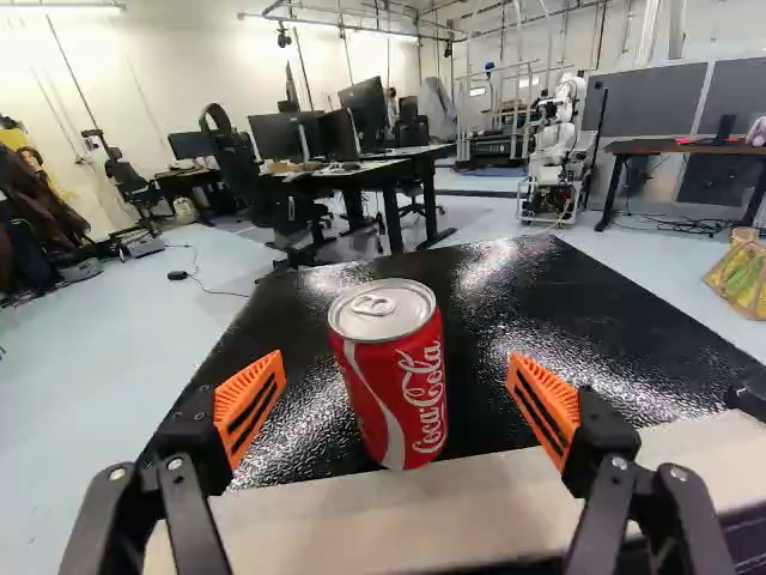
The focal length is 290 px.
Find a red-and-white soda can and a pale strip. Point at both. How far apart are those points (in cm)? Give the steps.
Red-and-white soda can: at (395, 388), depth ≈ 13.9 cm
Pale strip: at (395, 516), depth ≈ 15.3 cm
Difference in the image plane ≈ 7.4 cm
Depth difference = 15.3 - 13.9 = 1.4 cm
Total distance = √(difference in the image plane² + depth difference²) = √(7.4² + 1.4²) = 7.5 cm
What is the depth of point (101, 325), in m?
2.11
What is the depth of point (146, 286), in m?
2.64
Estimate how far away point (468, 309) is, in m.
0.31
